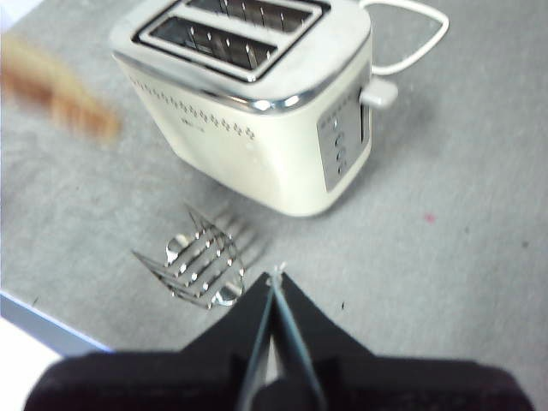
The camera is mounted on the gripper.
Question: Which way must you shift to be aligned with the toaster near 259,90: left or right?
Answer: left

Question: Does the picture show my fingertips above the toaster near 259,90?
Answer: no

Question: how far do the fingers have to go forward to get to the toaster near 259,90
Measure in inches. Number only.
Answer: 7.6

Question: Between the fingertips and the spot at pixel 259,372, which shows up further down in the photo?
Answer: the spot at pixel 259,372

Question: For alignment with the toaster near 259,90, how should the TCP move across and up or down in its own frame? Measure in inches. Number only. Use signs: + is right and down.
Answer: [-0.6, -1.8]

